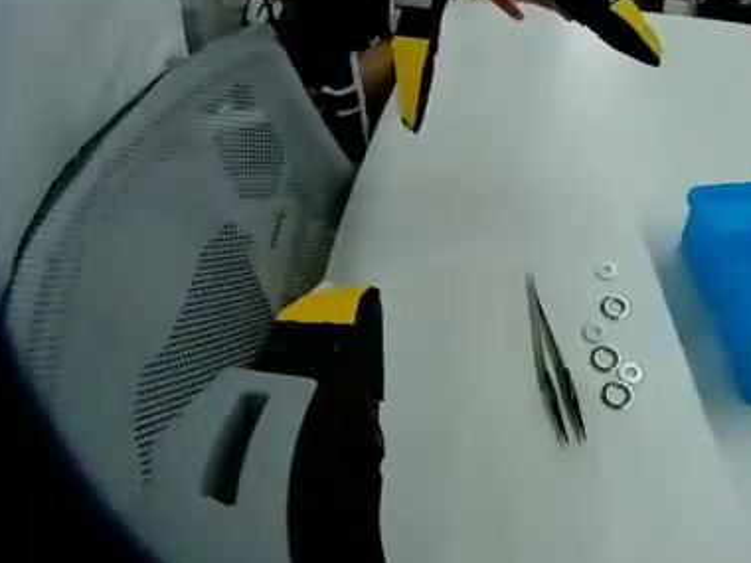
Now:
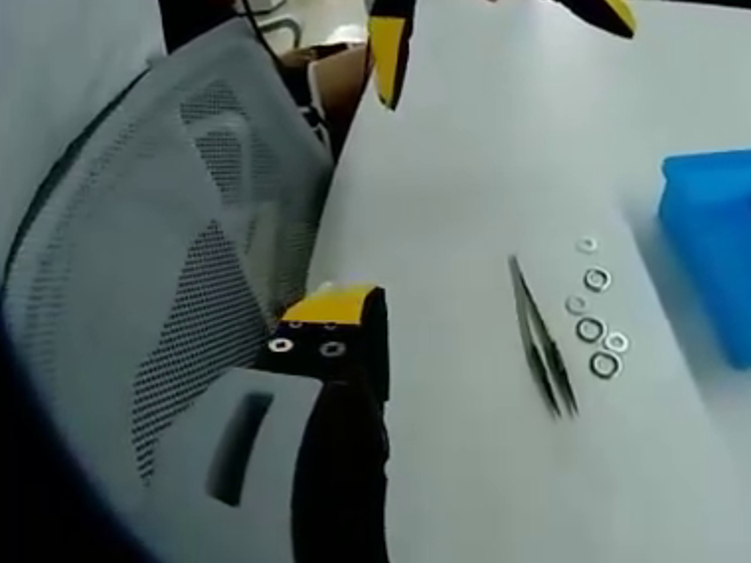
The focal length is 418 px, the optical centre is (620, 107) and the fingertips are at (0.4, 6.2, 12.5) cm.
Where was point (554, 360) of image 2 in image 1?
[566, 386]
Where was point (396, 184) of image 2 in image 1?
[415, 198]
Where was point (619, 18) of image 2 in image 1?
[646, 45]
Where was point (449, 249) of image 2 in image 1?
[466, 267]
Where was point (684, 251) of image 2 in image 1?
[705, 283]
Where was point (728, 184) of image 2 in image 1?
out of view
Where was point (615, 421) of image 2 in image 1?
[624, 450]
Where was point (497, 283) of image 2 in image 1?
[511, 302]
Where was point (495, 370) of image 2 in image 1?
[503, 389]
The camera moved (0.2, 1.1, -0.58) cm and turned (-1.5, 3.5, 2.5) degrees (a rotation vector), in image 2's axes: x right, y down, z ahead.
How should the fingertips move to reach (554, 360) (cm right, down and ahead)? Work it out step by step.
Same point in image 1: (566, 386)
Lens distortion: too large to triangulate
Depth by eye: about 21.3 cm
Right of the camera: about -3.9 cm
Down from the camera: about 15.0 cm
From the fingertips = (right, down, depth) - fingertips = (-3.9, 15.0, 21.3) - (0.4, 6.2, 12.5) = (-4.3, 8.8, 8.8) cm
Would the fingertips close on that exact spot? no
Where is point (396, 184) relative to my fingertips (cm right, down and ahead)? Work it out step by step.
Same point in image 1: (415, 198)
Lens distortion: too large to triangulate
Depth by eye: about 31.1 cm
Right of the camera: about -18.8 cm
Down from the camera: about 6.5 cm
From the fingertips = (right, down, depth) - fingertips = (-18.8, 6.5, 31.1) - (0.4, 6.2, 12.5) = (-19.2, 0.3, 18.6) cm
Would the fingertips close on that exact spot? no
